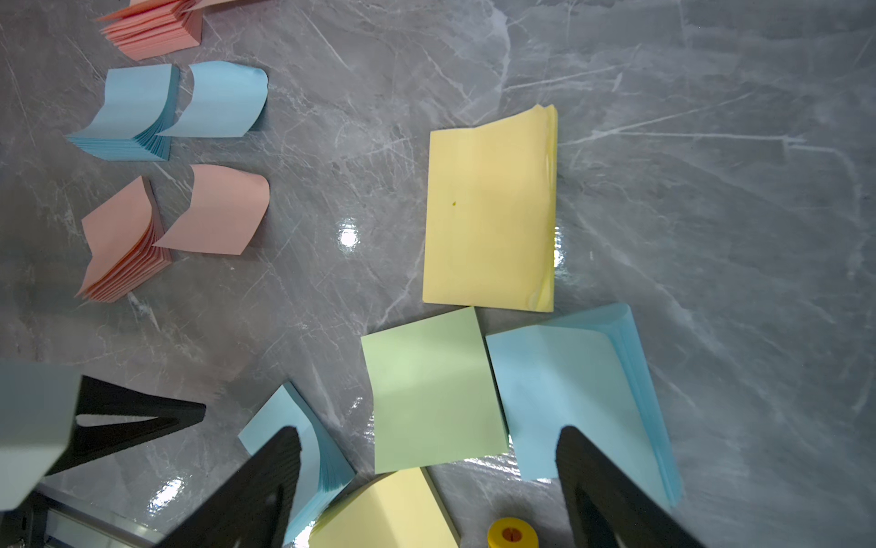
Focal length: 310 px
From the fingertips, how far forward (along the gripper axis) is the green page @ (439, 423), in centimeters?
5.8 cm from the fingertips.
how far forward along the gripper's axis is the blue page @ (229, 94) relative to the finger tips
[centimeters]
Around 21.9 cm to go.
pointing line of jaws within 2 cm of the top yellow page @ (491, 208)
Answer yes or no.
no
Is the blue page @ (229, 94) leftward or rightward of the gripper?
My answer: left.
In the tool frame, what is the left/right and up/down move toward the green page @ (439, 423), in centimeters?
Go 0.5 cm right and 6.5 cm down.
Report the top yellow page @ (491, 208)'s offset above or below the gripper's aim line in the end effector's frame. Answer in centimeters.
You'd move 3.7 cm up.
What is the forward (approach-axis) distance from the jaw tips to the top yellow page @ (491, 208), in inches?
Roughly 4.4 in.
